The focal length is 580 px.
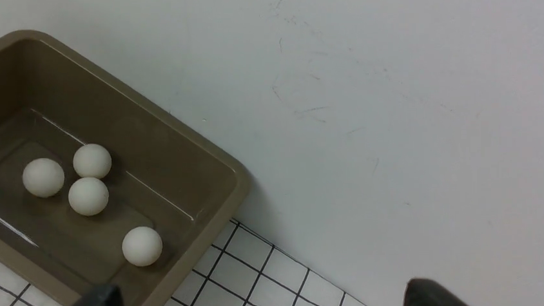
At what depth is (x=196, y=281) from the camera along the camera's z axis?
60.4 cm

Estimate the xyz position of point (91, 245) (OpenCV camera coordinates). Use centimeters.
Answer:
(-18.4, 9.5, 58.6)

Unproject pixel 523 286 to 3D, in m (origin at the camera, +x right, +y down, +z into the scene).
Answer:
(0.228, 0.121, 0.540)

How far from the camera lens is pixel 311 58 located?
1.630 feet

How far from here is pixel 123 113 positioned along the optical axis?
2.028 ft

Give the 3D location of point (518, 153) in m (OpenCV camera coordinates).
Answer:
(0.190, 0.001, 0.464)

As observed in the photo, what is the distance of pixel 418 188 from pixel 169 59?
26.5 cm

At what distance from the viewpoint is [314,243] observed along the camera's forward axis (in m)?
0.635

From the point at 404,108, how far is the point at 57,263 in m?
0.358

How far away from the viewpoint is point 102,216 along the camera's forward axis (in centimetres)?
61.3

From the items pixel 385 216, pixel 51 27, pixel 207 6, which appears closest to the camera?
pixel 207 6

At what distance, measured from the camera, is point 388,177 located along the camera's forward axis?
1.758 ft

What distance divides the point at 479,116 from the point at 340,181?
0.498 feet

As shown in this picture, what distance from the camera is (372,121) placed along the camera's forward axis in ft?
1.662

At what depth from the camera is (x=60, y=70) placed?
24.57 inches

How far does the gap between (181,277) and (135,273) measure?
9.3cm

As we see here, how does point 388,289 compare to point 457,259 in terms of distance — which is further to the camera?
point 388,289

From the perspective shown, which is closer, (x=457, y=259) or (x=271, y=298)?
(x=457, y=259)

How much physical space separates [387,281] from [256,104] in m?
0.236

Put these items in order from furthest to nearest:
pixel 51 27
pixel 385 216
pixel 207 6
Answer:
pixel 51 27
pixel 385 216
pixel 207 6

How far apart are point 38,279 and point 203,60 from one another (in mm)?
243

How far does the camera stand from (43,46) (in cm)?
61.5

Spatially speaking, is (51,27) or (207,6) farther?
(51,27)
